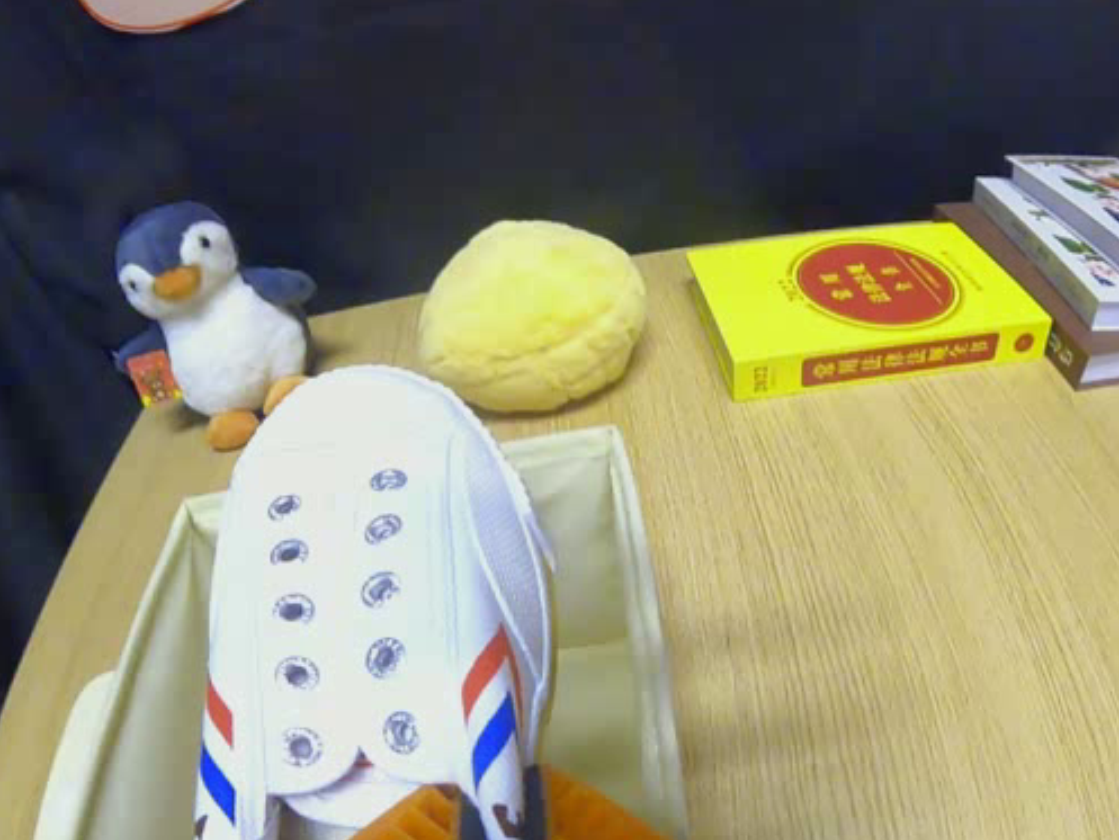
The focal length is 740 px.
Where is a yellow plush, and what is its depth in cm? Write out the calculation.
Position in the image: (534, 311)
Endpoints: (422, 316), (645, 316)
Size in the image = 645 − 422 = 223 px
Physical size ≈ 15.6 cm
Distance from the camera = focal length × physical size ÷ size in the image = 740 × 15.6 ÷ 223 = 51.8 cm
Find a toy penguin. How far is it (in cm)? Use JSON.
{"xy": [235, 323], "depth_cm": 56.7}
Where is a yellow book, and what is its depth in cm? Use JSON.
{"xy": [874, 300], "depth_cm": 50.3}
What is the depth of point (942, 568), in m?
0.367
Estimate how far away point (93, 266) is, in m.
0.836
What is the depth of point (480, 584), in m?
0.152
